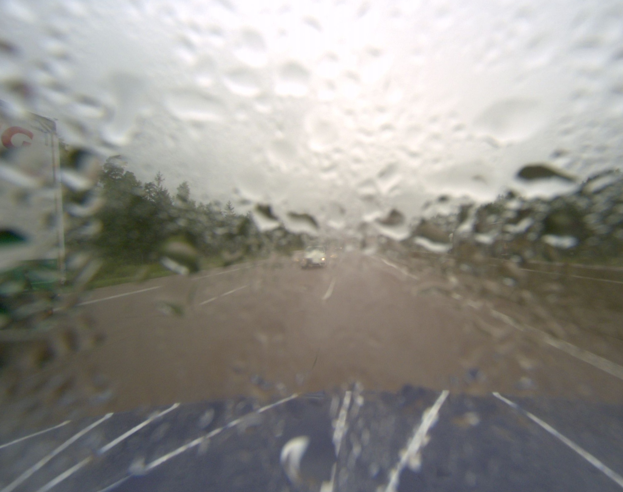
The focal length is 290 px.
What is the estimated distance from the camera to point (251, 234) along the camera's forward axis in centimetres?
7144

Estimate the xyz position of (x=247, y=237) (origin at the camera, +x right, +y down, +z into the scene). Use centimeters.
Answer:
(-1455, -205, 7083)

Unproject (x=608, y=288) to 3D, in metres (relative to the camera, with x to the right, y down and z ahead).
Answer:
(7.28, 1.04, 6.10)

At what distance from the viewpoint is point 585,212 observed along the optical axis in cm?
4885

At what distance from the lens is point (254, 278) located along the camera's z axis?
15416 mm

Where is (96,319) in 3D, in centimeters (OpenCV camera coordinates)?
(-524, 184, 791)

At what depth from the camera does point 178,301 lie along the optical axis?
1002cm

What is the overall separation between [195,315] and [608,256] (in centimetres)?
5915

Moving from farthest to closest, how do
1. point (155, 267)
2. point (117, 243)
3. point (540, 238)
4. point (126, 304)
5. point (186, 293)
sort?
point (117, 243)
point (155, 267)
point (540, 238)
point (186, 293)
point (126, 304)

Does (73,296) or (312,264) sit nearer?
(73,296)

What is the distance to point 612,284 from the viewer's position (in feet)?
19.6

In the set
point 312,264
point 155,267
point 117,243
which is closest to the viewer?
point 312,264

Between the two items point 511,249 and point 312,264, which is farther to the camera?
point 511,249

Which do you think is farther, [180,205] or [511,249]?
[180,205]

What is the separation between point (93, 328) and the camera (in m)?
7.05

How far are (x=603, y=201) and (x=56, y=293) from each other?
7372 centimetres

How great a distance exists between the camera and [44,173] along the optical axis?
5.81 m

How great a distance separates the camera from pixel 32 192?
5.63 metres

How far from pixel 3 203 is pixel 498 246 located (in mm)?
33755

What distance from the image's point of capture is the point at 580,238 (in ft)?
158

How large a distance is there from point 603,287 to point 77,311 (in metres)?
14.2

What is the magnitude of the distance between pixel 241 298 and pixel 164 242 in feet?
115

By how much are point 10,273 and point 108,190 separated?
4541 centimetres
